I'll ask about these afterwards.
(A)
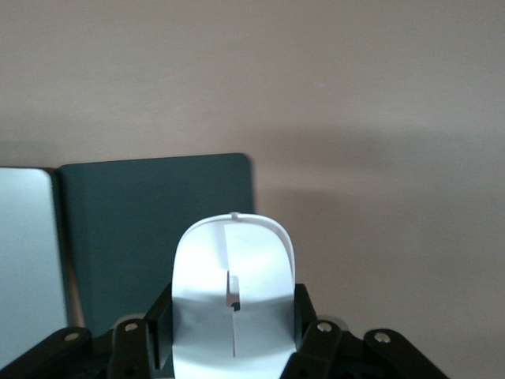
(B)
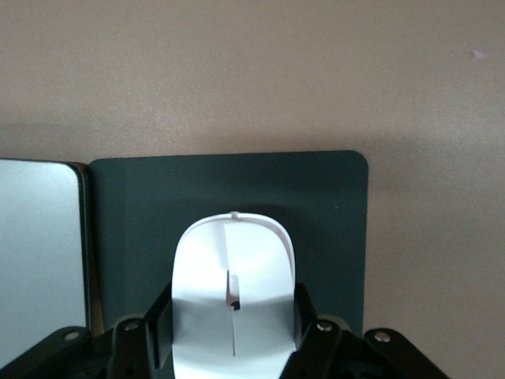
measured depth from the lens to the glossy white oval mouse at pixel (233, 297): 13.1 cm.
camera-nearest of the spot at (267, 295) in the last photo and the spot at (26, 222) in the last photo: The spot at (267, 295) in the last photo.
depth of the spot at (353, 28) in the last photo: 16.3 cm.
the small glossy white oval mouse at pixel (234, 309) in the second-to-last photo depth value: 13.2 cm.
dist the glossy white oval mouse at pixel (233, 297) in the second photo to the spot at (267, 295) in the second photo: 1.4 cm.
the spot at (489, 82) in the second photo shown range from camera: 16.8 cm.
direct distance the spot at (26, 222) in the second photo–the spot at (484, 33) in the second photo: 26.8 cm.
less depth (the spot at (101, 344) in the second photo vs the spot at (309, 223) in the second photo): The spot at (101, 344) in the second photo.
